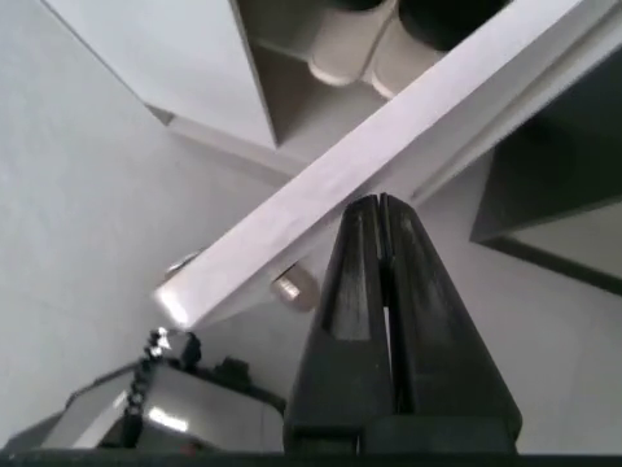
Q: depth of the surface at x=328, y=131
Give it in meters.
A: Depth: 0.862 meters.
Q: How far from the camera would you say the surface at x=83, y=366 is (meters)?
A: About 1.017 meters from the camera.
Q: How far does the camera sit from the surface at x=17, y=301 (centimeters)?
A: Roughly 104.5 centimeters.
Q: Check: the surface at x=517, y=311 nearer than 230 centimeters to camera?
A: Yes
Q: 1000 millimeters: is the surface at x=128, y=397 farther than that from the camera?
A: No
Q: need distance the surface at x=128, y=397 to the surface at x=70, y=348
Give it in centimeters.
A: They're about 36.7 centimeters apart.
